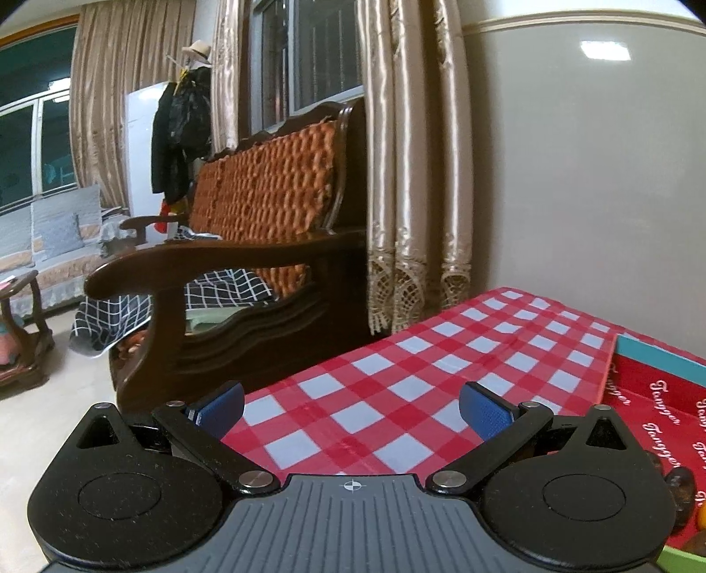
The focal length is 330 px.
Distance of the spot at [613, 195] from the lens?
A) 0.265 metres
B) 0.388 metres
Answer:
B)
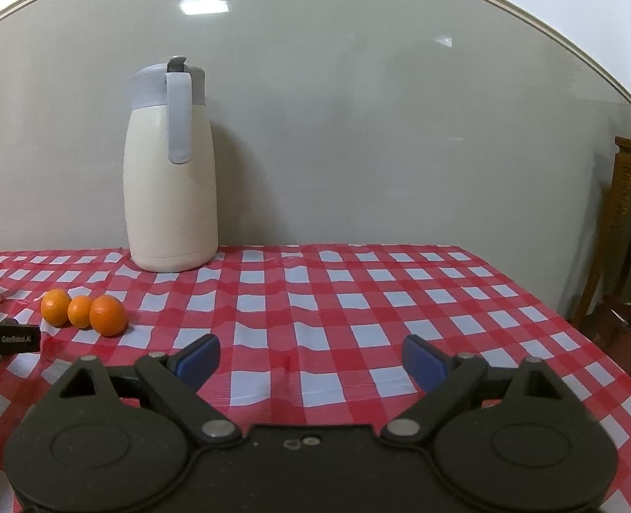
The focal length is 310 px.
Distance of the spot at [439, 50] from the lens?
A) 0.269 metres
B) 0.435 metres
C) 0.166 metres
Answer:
B)
